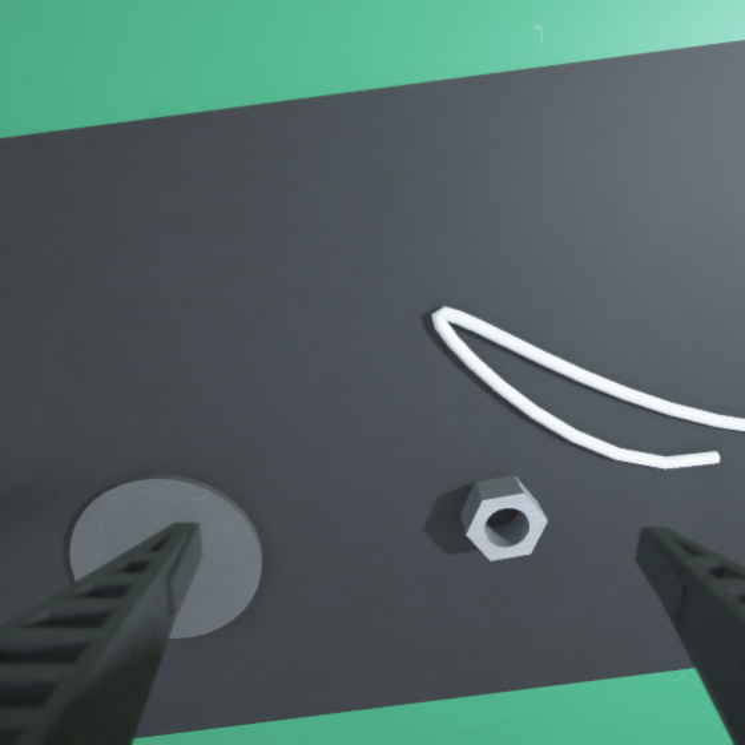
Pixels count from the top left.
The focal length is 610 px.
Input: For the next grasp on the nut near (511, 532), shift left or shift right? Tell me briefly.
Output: To bring the tool in line with the nut near (511, 532), nudge it right.
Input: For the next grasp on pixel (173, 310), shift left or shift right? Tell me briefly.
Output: To bring the tool in line with pixel (173, 310), nudge it left.
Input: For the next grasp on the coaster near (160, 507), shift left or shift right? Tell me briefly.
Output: To bring the tool in line with the coaster near (160, 507), nudge it left.
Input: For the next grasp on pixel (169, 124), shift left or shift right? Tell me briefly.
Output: To bring the tool in line with pixel (169, 124), nudge it left.
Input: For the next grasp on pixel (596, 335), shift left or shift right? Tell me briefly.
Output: To bring the tool in line with pixel (596, 335), nudge it right.
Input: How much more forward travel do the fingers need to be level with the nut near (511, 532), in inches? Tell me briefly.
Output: The approach depth from the fingertips to the nut near (511, 532) is about 5.4 inches.
